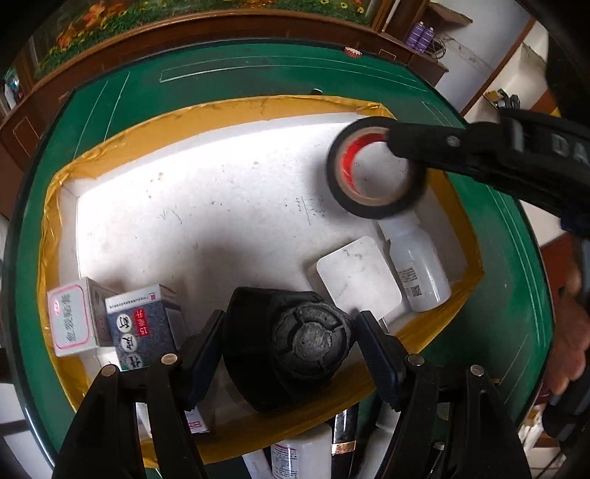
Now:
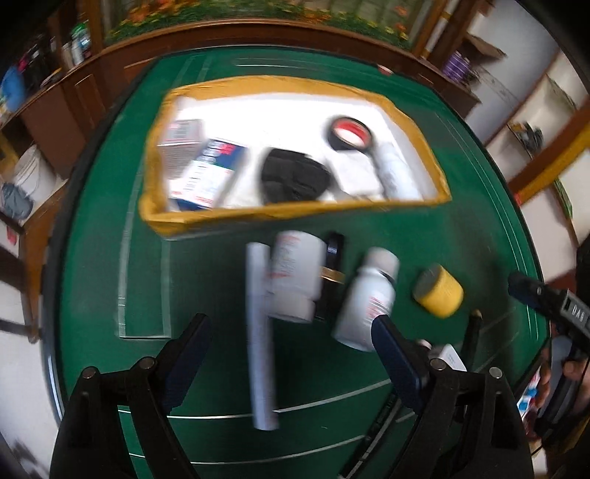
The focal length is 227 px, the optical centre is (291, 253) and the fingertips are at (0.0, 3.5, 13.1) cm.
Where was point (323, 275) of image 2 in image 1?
[335, 452]
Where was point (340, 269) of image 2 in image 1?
[354, 433]
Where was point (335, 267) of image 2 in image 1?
[348, 436]
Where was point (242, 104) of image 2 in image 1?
[160, 166]
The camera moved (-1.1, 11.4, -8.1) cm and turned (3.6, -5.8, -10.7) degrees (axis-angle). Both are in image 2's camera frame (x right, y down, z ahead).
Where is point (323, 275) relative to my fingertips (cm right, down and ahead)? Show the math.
In image 1: (335, 452)
Lens distortion: too large to triangulate
Depth ≈ 17.1 cm
Right of the camera = (x − centre x) × depth / focal length = (323 − 291) × 17.1 / 227 = 2.4 cm
Down from the camera = (y − centre y) × depth / focal length = (275 − 253) × 17.1 / 227 = 1.7 cm
Offset = (right, down, depth) − fingertips = (2.4, 1.7, 17.1) − (0.0, 3.5, 13.1) = (2.4, -1.8, 4.0) cm
Between the fingers? no
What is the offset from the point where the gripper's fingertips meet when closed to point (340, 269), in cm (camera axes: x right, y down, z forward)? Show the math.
In image 1: (354, 433)
Lens distortion: too large to triangulate
Depth ≈ 17.9 cm
Right of the camera = (x − centre x) × depth / focal length = (340 − 291) × 17.9 / 227 = 3.9 cm
Down from the camera = (y − centre y) × depth / focal length = (269 − 253) × 17.9 / 227 = 1.3 cm
Offset = (right, down, depth) − fingertips = (3.9, 1.3, 17.9) − (0.0, 3.5, 13.1) = (3.9, -2.2, 4.8) cm
Between the fingers? no
